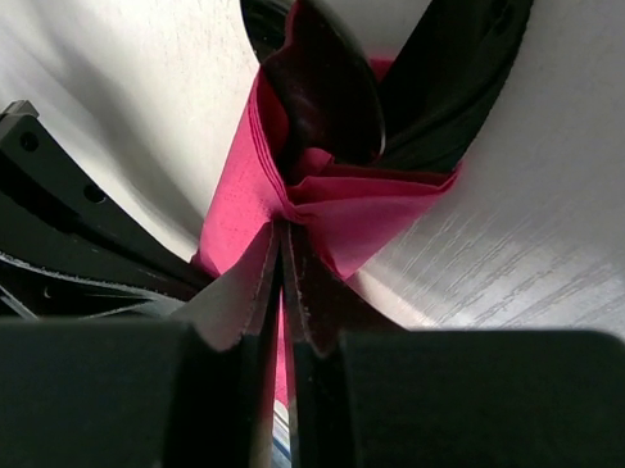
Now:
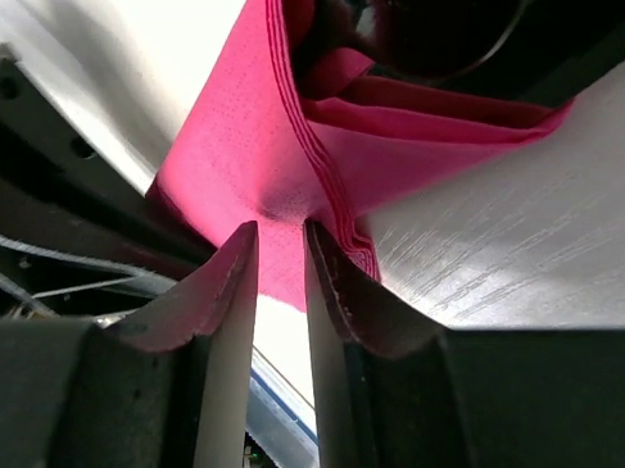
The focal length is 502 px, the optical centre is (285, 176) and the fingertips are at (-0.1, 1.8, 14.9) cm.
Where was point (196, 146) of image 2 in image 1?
[219, 223]
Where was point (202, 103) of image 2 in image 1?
[217, 194]
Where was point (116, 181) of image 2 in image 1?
[125, 222]
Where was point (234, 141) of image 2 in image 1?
[245, 217]
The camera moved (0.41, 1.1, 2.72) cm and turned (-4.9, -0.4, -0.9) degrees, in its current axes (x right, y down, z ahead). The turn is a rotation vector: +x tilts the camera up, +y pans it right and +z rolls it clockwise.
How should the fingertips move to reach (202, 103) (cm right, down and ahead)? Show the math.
In image 1: (217, 194)
Lens distortion: small
Corrected for the turn = (217, 194) rotated by (4.9, 0.4, 0.9) degrees = (221, 150)
Parallax in y = 150 - 103 = 47 px
Pixels from centre = 150 - 176 = -26 px
Depth = (focal length · move down - pixels from centre · move ahead) / parallax = (502 · 1.1 - (-26) · 2.72) / 47 = (552.2 - (-70.72)) / 47 = 622.92 / 47 = 13.3 cm
Right of the camera = (x - centre x) · depth / focal length = (202 - 285) · 13.3 / 502 = -2.2 cm
Down from the camera = (y - centre y) · depth / focal length = (103 - 176) · 13.3 / 502 = -1.9 cm
Offset = (right, down, depth) - fingertips = (-2.2, -1.9, 13.3) - (-0.1, 1.8, 14.9) = (-2.1, -3.7, -1.6) cm
Between the fingers? no
